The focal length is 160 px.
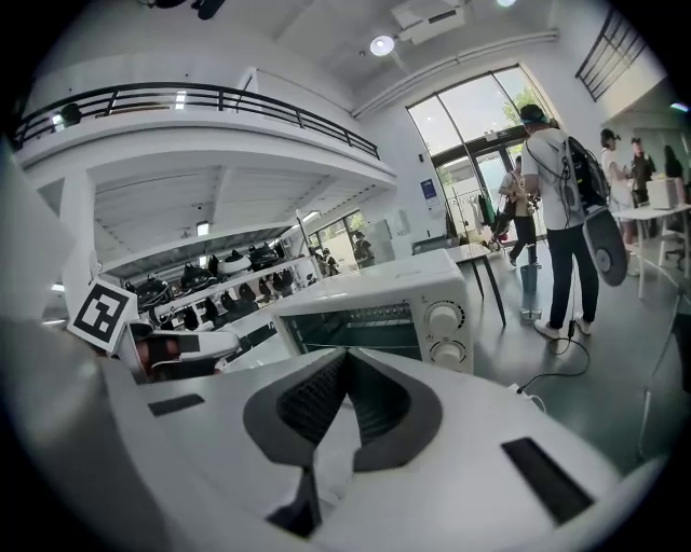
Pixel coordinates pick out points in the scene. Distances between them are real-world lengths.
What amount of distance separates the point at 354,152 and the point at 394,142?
6.524 ft

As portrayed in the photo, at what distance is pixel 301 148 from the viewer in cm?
181.8

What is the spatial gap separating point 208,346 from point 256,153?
2.011 m

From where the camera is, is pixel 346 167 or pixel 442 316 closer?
pixel 442 316

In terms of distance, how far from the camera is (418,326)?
221 millimetres

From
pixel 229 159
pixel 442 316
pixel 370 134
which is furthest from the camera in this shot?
pixel 370 134

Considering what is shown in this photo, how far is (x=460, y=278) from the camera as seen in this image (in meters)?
0.180

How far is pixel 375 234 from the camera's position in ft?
14.831

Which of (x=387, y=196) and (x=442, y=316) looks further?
(x=387, y=196)

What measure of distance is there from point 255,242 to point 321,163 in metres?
1.427

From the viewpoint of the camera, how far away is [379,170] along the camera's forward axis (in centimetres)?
337.3

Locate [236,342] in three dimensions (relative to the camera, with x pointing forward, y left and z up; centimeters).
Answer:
(16.3, 13.3, -8.6)

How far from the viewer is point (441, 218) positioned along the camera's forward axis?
3.571m

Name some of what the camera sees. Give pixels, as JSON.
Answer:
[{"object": "wire rack", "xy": [380, 322]}]

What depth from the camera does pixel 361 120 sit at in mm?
3844

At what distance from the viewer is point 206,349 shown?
0.429ft

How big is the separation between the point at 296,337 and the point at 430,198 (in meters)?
4.302

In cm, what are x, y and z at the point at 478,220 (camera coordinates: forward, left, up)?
(298.3, -287.9, 110.5)
